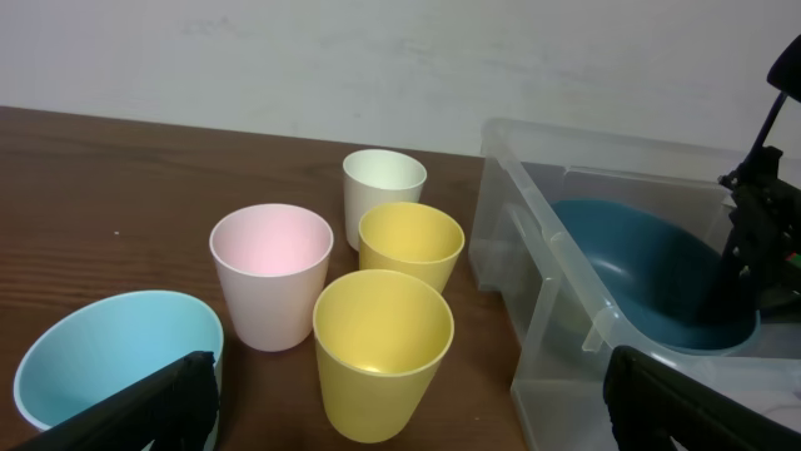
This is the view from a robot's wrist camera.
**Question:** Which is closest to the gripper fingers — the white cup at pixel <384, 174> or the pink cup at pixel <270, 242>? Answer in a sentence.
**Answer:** Weighing the white cup at pixel <384, 174> against the pink cup at pixel <270, 242>, the one closer to the hand is the pink cup.

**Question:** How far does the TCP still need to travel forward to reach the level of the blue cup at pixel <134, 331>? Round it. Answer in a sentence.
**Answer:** Moving straight along its axis, the tool tip reaches the level of the blue cup at pixel <134, 331> after 9cm.

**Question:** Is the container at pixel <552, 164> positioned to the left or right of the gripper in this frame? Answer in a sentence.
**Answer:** The container at pixel <552, 164> is positioned to the gripper's right.

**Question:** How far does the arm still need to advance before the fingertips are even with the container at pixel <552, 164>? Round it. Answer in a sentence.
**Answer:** Along the tool axis, the container at pixel <552, 164> sits beyond the tool tip by 31cm.

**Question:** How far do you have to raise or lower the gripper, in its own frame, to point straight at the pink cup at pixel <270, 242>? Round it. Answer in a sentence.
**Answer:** The up/down move of the end effector in its own frame that lines it up with the pink cup at pixel <270, 242> is 7cm down.

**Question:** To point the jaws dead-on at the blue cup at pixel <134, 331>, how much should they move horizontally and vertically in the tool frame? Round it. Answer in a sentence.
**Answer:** Aligning the claw with the blue cup at pixel <134, 331> in the gripper frame takes 14cm left and 7cm down.

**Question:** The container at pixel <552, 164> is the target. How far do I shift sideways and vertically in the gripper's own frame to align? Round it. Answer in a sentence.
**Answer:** The in-plane displacement from the gripper axis to the container at pixel <552, 164> amounts to 14cm right and 5cm down.

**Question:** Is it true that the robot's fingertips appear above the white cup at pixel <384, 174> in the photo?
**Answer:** No.

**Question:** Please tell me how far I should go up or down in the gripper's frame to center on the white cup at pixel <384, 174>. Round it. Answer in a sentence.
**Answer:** The gripper's vertical error to the white cup at pixel <384, 174>, expressed in its own frame, is 5cm down.

